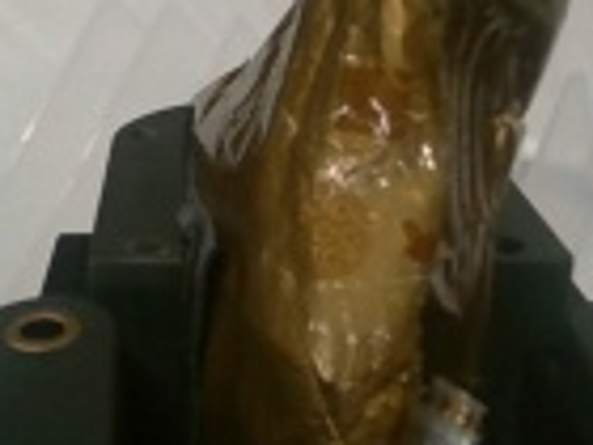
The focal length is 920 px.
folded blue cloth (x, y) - No folded blue cloth in this image
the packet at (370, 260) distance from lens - 7 cm
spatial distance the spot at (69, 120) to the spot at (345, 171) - 24 cm
